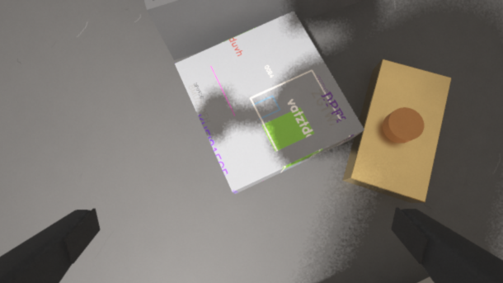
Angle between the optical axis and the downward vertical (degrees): 14
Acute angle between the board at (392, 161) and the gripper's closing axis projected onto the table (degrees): 71
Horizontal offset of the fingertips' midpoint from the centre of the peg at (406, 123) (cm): 13
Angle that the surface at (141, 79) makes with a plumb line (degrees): 90
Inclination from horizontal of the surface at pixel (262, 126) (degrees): 0
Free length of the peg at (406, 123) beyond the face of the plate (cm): 1
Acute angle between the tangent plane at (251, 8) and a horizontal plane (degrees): 90
